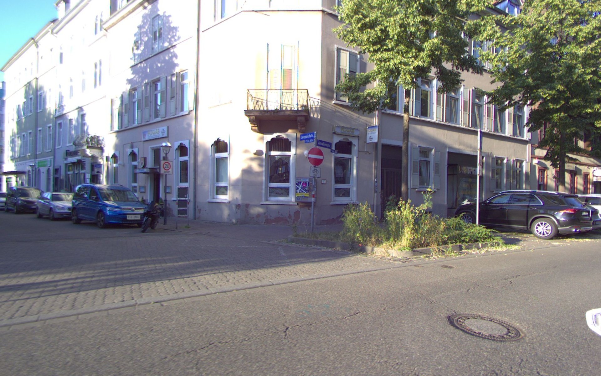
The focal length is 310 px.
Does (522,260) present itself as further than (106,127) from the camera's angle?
No

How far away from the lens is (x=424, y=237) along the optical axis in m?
8.49

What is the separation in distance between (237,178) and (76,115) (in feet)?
70.2

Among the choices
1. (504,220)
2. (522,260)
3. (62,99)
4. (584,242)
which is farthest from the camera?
(62,99)

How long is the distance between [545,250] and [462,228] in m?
2.09

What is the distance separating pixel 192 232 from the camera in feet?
36.2

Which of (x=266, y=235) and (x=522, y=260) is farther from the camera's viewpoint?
(x=266, y=235)

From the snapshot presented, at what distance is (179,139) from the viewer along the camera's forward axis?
55.9 feet

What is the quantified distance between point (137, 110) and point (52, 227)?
1056cm

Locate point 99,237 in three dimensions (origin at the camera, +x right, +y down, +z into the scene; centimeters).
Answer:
(-625, 140, 944)

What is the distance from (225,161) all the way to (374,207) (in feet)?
25.6

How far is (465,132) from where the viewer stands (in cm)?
1965

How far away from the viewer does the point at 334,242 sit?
8.68 meters

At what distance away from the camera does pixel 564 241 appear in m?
10.4

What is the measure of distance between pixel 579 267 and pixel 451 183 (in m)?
14.7

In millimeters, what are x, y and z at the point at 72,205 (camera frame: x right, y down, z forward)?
(-10645, 684, 14257)

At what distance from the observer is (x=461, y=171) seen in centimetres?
1966

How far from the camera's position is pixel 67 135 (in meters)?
28.3

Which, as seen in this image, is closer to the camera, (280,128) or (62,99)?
(280,128)

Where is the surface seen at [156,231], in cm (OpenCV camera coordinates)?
(-532, 142, 1119)

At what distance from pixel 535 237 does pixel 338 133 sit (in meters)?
8.71

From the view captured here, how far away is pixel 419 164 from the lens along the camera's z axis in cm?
1823

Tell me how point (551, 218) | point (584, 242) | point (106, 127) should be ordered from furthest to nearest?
point (106, 127)
point (551, 218)
point (584, 242)
